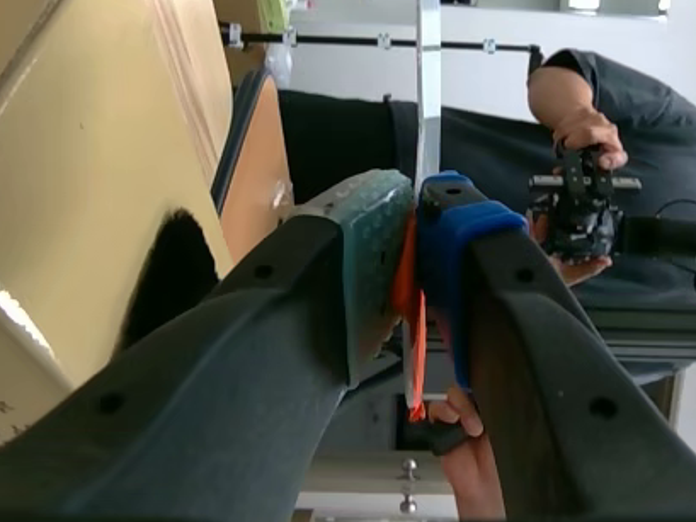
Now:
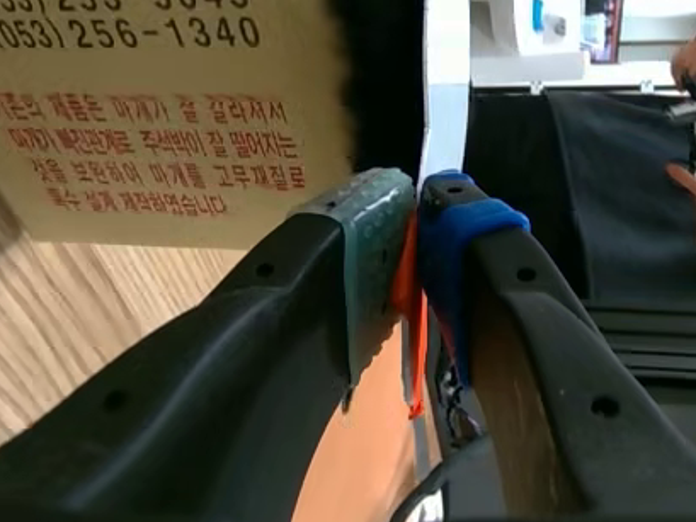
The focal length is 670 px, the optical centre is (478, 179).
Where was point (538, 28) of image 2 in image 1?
out of view
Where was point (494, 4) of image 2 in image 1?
out of view
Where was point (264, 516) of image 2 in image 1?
on the gripper
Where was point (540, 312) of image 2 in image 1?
on the gripper
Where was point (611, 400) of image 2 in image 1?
on the gripper
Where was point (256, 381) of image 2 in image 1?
on the gripper
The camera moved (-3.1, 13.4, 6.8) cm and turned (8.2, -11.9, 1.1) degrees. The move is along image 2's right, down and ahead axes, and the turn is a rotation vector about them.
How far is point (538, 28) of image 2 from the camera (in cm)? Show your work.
Match in image 1: out of view, so can't triangulate
Depth by eye ≈ 241.2 cm
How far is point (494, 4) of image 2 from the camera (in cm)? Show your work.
Match in image 1: out of view, so can't triangulate
Depth by eye ≈ 215.4 cm
